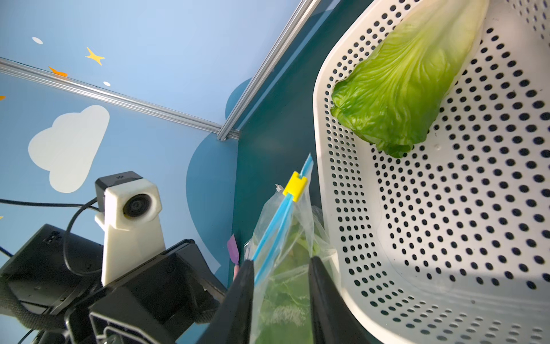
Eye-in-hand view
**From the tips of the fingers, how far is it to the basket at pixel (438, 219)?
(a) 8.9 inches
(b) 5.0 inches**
(a)

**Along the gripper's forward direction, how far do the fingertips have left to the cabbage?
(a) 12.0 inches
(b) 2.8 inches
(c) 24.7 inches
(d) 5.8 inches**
(d)

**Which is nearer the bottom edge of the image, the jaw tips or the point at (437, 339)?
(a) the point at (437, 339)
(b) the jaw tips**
(a)

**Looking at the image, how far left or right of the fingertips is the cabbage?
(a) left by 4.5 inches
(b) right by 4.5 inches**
(b)

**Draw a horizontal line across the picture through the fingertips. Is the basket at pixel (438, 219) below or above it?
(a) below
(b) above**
(b)

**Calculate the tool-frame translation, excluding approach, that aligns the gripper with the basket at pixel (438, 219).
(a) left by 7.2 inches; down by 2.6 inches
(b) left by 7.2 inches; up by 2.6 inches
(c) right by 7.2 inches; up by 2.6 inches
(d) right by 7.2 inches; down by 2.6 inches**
(d)

